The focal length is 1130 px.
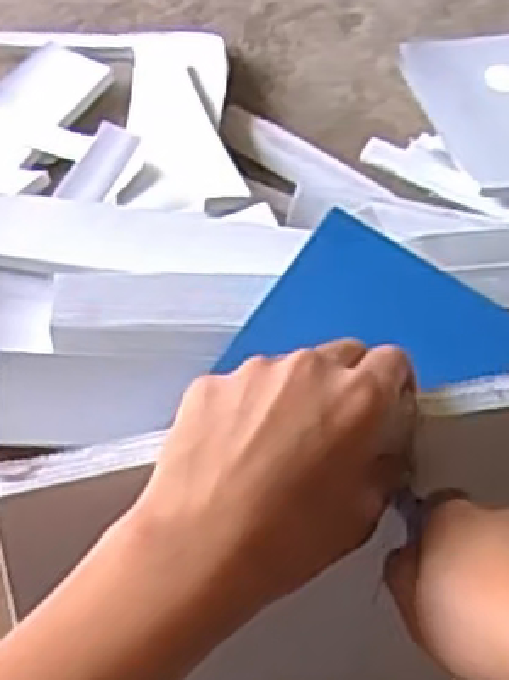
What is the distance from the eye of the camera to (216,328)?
2.443 feet

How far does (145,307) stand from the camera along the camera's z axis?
73.7cm

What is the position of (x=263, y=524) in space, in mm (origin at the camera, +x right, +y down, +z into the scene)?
(3, 54, 333)

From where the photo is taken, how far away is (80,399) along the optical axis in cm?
72.0

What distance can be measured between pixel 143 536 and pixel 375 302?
41.3 centimetres

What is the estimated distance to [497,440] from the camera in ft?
1.348

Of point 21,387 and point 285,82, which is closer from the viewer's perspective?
point 21,387

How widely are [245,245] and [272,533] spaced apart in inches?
17.81

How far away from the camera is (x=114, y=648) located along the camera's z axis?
29.1 centimetres

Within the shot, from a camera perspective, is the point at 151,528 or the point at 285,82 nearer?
the point at 151,528

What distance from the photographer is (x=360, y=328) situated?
716 mm

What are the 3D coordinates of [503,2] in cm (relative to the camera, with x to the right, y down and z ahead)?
(24.2, -33.0, 114.2)

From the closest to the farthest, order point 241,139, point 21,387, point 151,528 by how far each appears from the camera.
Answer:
point 151,528
point 21,387
point 241,139

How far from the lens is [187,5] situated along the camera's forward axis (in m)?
1.133

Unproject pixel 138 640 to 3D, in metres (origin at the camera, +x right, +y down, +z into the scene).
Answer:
(-0.031, 0.079, 0.295)

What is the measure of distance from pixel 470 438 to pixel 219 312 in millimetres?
355

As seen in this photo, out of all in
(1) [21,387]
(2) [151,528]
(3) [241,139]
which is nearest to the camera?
(2) [151,528]

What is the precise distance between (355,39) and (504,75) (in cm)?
14.5

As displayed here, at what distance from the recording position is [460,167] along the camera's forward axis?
94.3cm

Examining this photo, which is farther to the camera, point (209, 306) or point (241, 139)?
point (241, 139)

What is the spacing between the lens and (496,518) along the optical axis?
0.368m

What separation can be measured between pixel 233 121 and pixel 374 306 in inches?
13.63

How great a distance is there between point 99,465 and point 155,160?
1.927 feet
